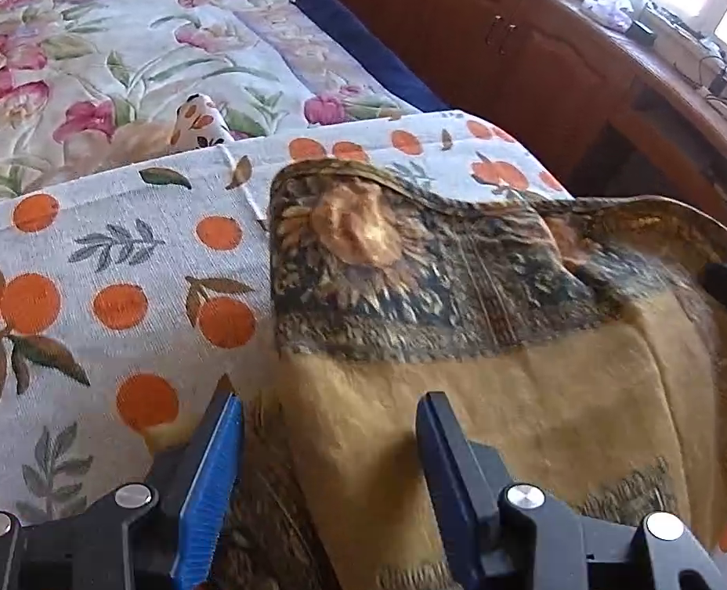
Which one is closer to the lens, the point at (x=380, y=134) or the point at (x=103, y=278), in this image?

point at (x=103, y=278)

What's farther from the viewpoint: the point at (x=38, y=142) or the point at (x=126, y=223)?

point at (x=38, y=142)

What's the distance to the point at (x=584, y=451) from the camera position (millimetres)?

121

What's the 3D distance the point at (x=126, y=223) to the point at (x=14, y=23) (millimetres)?

892

I want to know how far the point at (x=14, y=23) is from the camera. In millimetres, please.

641

Distance of the point at (x=119, y=11) from the lens (millimetres)?

749

